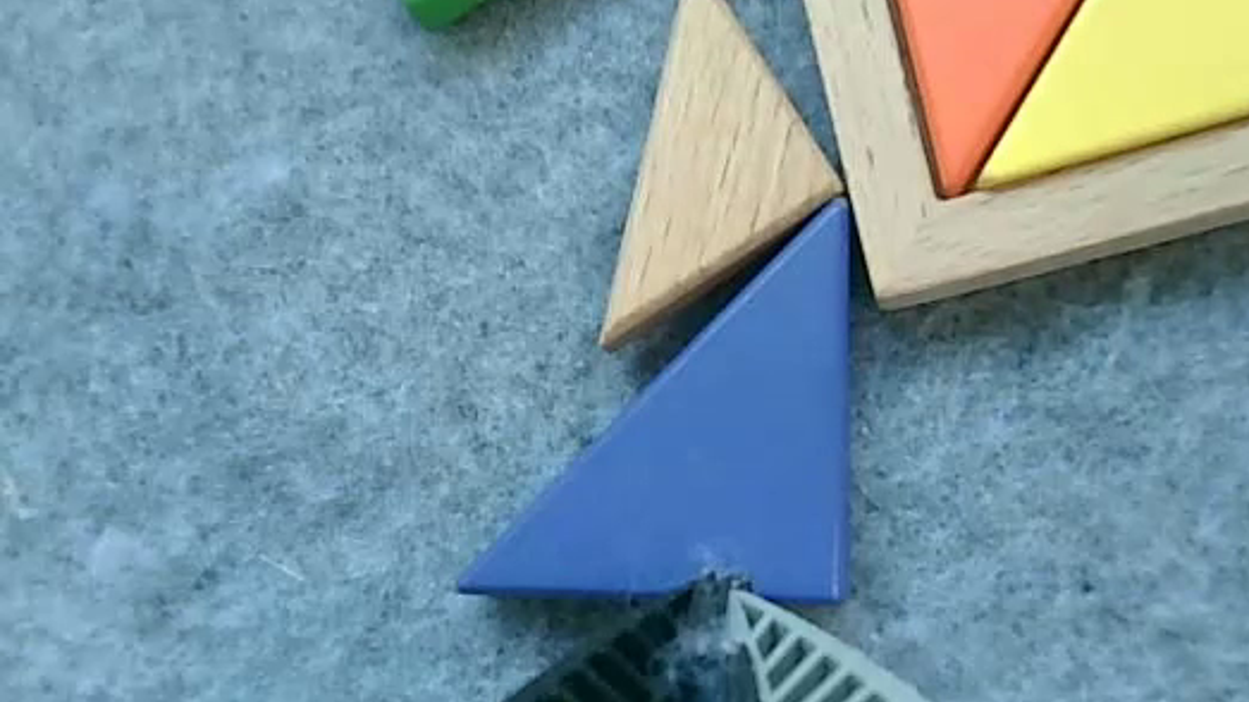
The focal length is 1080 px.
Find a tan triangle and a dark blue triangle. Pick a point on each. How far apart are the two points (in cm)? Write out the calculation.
Tan triangle: at (734, 170), depth ≈ 12.5 cm
Dark blue triangle: at (720, 476), depth ≈ 12.2 cm
Gap across the image ≈ 3.5 cm
Depth gap = 12.5 − 12.2 = 0.3 cm
Distance = √(gap across the image² + depth gap²) = √(3.5² + 0.3²) = 3.5 cm
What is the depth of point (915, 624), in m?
0.13
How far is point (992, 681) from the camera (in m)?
0.13
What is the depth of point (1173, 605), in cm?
12.3
